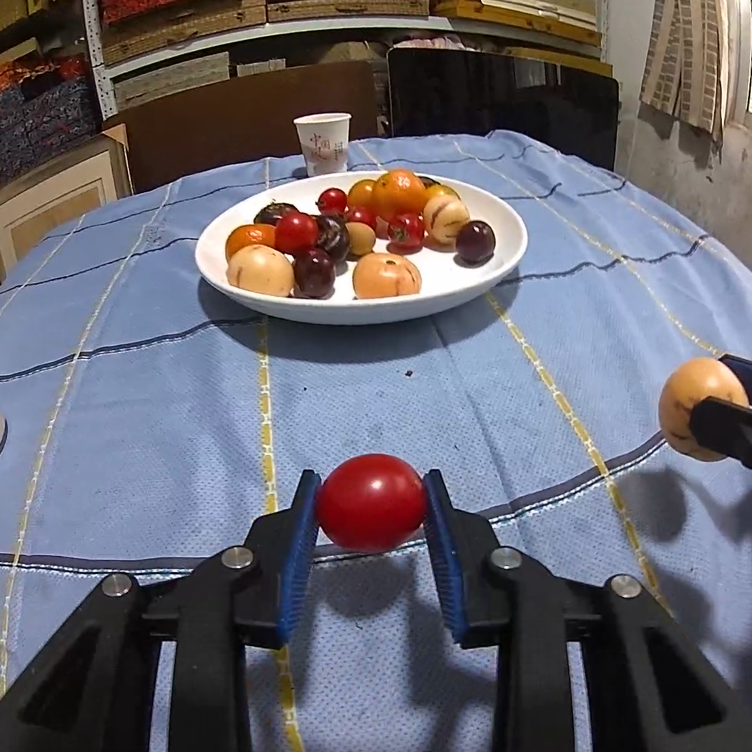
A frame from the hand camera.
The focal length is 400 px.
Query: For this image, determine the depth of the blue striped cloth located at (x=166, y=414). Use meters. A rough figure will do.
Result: The camera is 0.21 m from the blue striped cloth located at (x=166, y=414).
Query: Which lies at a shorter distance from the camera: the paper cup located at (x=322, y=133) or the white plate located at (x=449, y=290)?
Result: The white plate is in front.
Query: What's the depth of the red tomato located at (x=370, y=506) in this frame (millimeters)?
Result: 102 mm, roughly.
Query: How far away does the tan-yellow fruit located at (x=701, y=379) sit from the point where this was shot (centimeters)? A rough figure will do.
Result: 11 cm or so.
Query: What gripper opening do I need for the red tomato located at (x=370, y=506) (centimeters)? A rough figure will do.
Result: 3 cm wide.
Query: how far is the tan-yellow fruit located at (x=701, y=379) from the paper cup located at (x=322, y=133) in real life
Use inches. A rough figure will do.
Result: 19 in or so.
